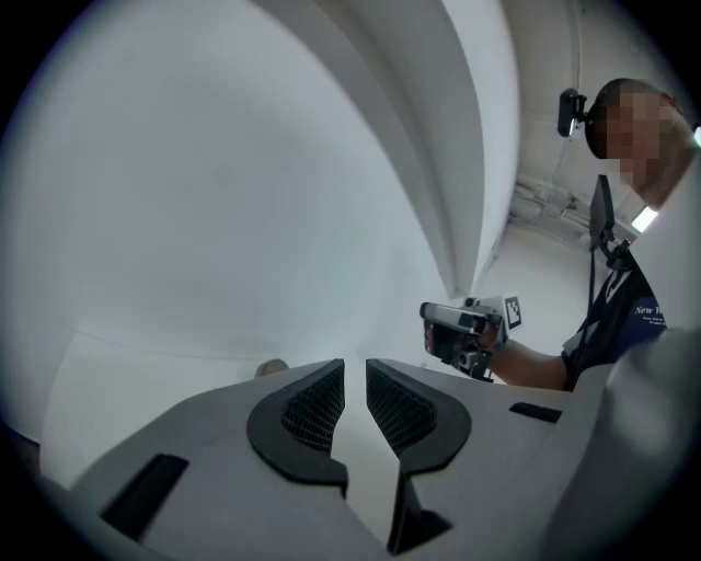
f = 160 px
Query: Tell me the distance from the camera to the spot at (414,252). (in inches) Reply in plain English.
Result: It's about 25.2 inches away.
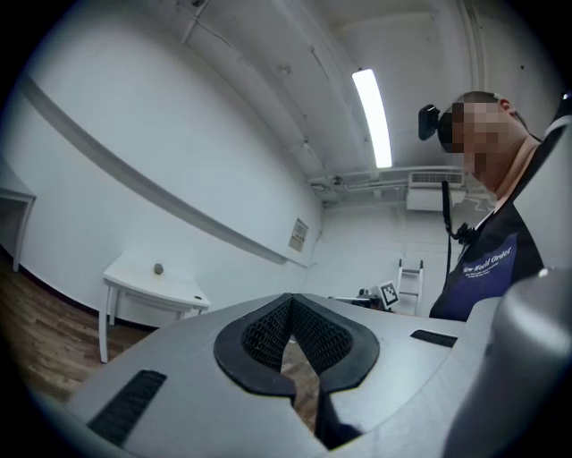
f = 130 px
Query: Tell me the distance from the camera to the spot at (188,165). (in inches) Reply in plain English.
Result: It's about 46.0 inches away.
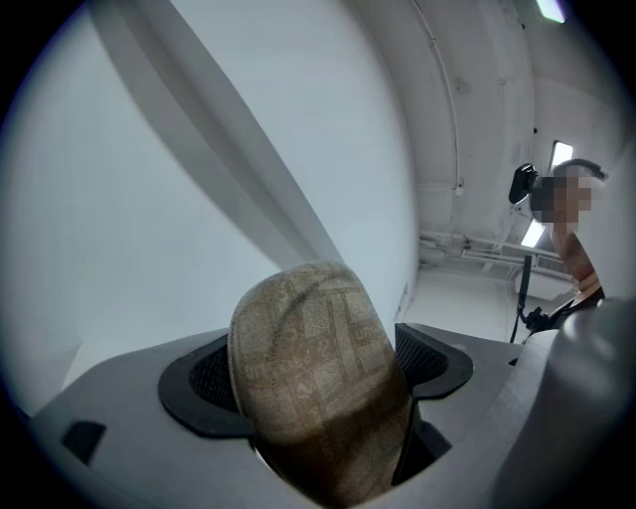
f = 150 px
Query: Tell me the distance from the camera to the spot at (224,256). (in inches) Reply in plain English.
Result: It's about 17.7 inches away.
